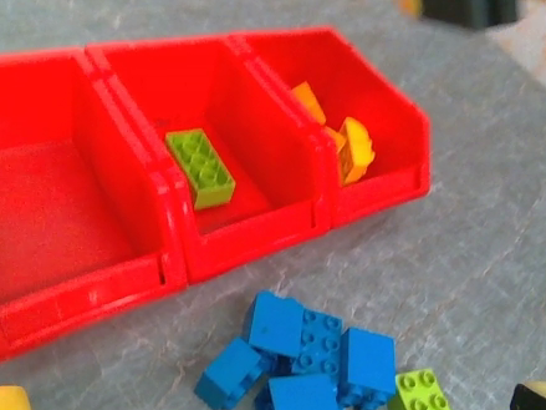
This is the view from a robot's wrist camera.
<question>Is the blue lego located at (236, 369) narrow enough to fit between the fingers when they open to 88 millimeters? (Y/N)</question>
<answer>Y</answer>
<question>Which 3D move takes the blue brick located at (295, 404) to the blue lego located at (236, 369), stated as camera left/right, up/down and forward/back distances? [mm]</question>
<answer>33 millimeters to the left, 19 millimeters up, 4 millimeters forward</answer>
